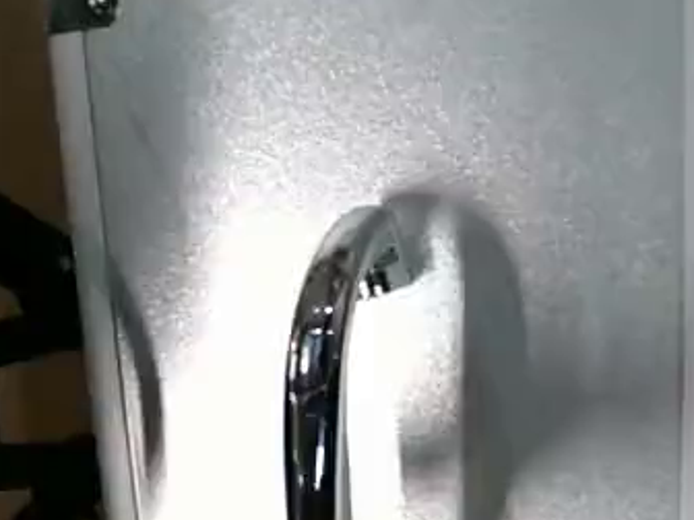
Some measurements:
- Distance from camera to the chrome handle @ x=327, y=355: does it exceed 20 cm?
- No.
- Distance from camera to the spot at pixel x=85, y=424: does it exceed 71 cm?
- No.
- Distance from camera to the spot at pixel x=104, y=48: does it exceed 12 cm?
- Yes.
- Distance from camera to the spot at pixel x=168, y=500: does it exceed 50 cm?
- No.
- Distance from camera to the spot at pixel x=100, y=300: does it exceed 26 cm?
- No.
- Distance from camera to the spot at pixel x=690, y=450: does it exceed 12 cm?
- Yes.
